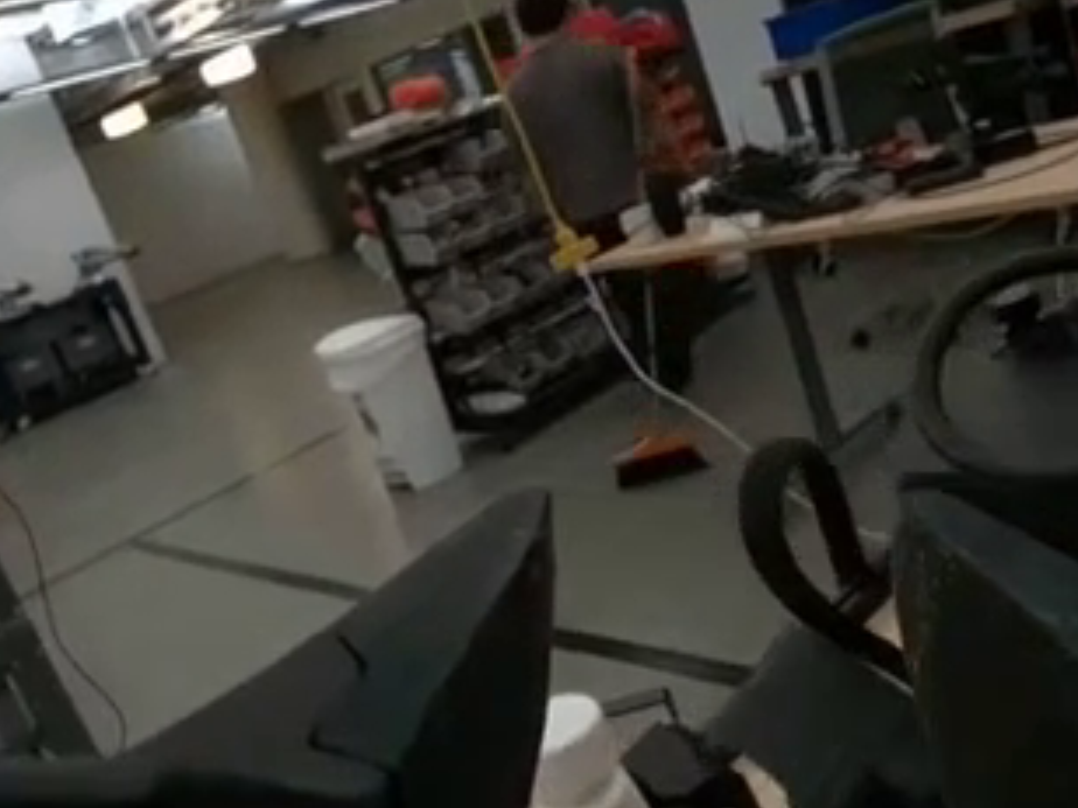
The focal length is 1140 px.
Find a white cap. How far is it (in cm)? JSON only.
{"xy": [575, 739], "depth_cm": 36.3}
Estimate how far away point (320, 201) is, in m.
5.52
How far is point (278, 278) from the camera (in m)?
5.51
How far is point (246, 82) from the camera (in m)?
5.37
